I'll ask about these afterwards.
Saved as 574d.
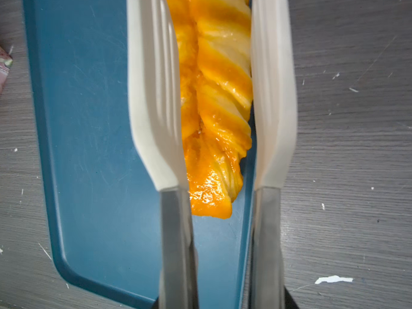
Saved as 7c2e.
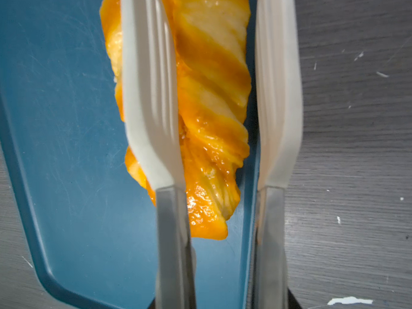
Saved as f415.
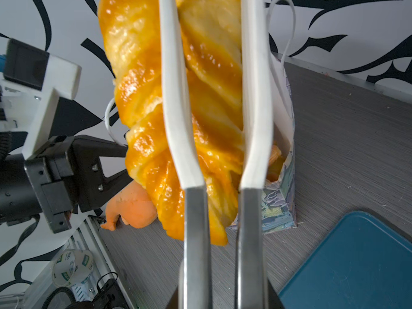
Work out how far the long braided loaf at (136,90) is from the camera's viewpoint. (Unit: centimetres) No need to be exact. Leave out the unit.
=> 12
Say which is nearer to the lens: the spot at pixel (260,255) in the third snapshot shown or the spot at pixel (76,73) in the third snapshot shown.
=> spot at pixel (260,255) in the third snapshot shown
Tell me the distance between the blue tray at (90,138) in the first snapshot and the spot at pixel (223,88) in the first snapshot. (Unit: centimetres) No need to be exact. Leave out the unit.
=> 18
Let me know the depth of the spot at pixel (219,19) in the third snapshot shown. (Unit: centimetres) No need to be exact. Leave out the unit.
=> 11
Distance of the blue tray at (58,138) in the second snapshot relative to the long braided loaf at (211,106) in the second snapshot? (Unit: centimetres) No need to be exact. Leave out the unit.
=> 18
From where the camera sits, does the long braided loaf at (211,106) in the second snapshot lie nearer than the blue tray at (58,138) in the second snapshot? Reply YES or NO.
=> YES
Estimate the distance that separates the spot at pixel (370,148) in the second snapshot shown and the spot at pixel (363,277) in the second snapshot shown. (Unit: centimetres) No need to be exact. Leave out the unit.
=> 10
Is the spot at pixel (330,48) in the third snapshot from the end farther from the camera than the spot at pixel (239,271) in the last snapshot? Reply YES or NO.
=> YES
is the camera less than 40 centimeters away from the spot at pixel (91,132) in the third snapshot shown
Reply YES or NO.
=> NO
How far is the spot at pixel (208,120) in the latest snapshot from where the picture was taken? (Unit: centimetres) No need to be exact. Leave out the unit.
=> 11
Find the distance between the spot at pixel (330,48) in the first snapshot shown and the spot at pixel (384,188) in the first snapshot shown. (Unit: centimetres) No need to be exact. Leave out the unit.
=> 12
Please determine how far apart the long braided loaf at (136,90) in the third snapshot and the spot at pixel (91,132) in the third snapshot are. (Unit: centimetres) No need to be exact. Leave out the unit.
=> 52
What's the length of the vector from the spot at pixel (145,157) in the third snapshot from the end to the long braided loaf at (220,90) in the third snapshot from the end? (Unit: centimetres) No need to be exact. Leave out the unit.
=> 11
